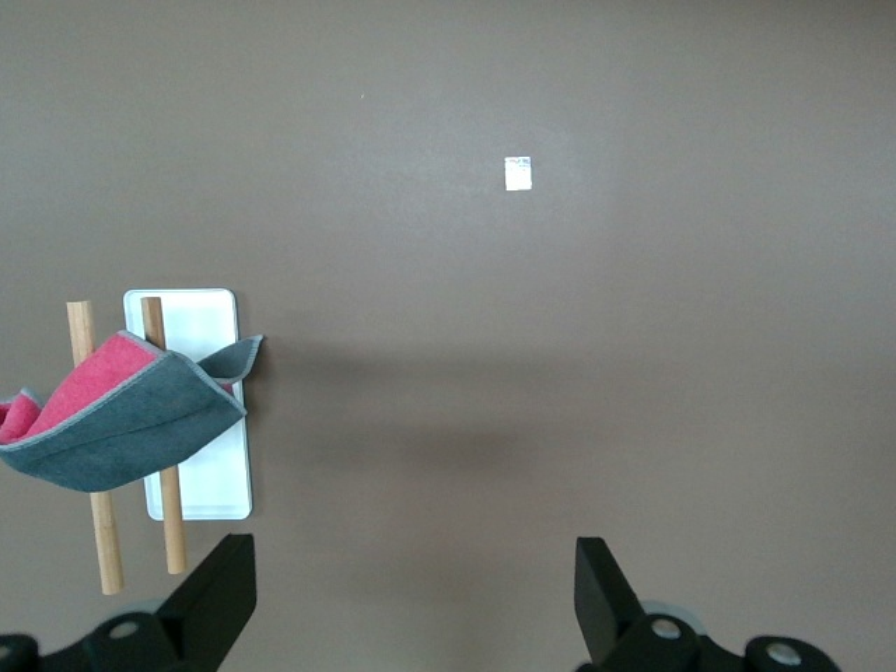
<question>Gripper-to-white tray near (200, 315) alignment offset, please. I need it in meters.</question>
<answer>0.239 left, 0.055 up</answer>
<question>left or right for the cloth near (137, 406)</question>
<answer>left</answer>
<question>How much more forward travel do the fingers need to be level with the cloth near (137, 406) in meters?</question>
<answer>0.240</answer>
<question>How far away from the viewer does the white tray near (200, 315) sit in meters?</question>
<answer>0.534</answer>
